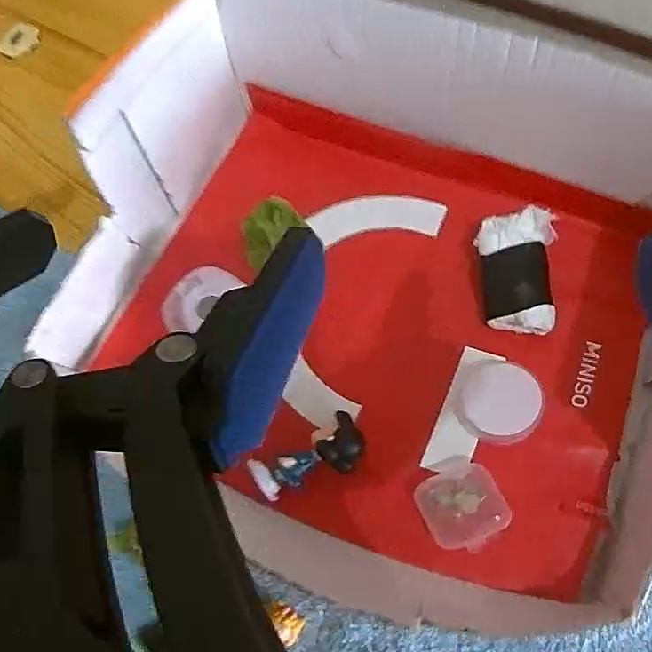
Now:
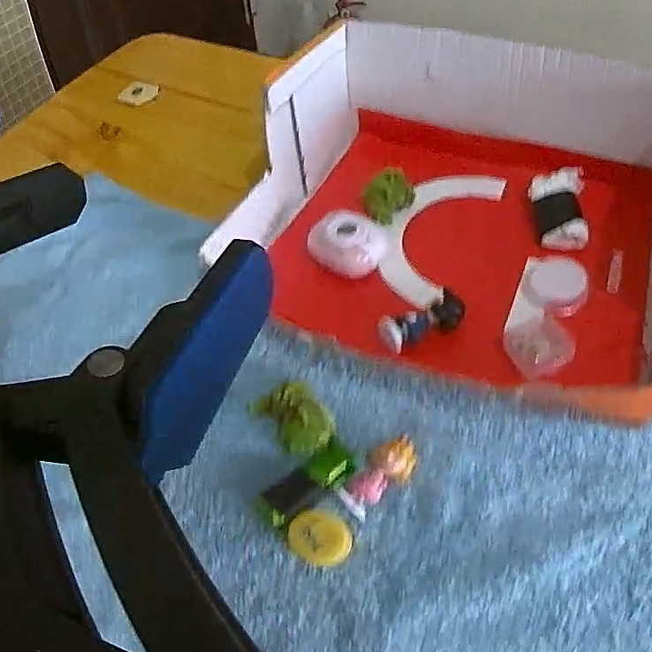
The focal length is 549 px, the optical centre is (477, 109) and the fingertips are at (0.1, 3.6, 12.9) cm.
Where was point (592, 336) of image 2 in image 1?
[541, 484]
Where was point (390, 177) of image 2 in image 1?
[273, 211]
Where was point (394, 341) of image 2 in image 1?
[265, 488]
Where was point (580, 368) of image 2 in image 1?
[515, 544]
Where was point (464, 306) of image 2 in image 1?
[363, 439]
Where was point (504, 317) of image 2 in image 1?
[421, 444]
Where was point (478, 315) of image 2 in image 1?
[385, 439]
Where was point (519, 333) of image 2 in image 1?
[439, 476]
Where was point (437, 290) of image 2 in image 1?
[330, 404]
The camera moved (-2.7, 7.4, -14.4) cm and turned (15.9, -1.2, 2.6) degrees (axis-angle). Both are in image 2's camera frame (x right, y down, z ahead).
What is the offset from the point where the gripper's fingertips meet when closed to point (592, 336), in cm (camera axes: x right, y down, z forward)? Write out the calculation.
In image 1: (541, 484)
Lens distortion: too large to triangulate
Depth ≈ 30.7 cm
Right of the camera ≈ 7.0 cm
Down from the camera ≈ 13.7 cm
Offset = (right, down, depth) - fingertips = (7.0, 13.7, 30.7) - (0.1, 3.6, 12.9) = (6.9, 10.1, 17.8) cm
Is that point where the fingertips would close? no
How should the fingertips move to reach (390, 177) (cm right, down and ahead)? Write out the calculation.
In image 1: (273, 211)
Lens distortion: significant, but it mostly cancels in the depth
Corrected for the turn = (273, 211) rotated by (-15.9, 1.2, -2.6) degrees = (275, 390)
Disparity in y = 390 - 177 = 213 px
Pixels from centre = 390 - 109 = 281 px
Depth = (focal length × move down - pixels from centre × move ahead) / disparity = (549 × 7.4 - 281 × (-14.4)) / 213 = (4062.6 - (-4046.4)) / 213 = 8109 / 213 = 38.1 cm
Right of the camera = (x - centre x) × depth / focal length = (390 - 477) × 38.1 / 549 = -6.0 cm
Down from the camera = (y - centre y) × depth / focal length = (177 - 109) × 38.1 / 549 = 4.7 cm
Offset = (right, down, depth) - fingertips = (-6.0, 4.7, 38.1) - (0.1, 3.6, 12.9) = (-6.1, 1.1, 25.2) cm
Is that point where the fingertips would close? no
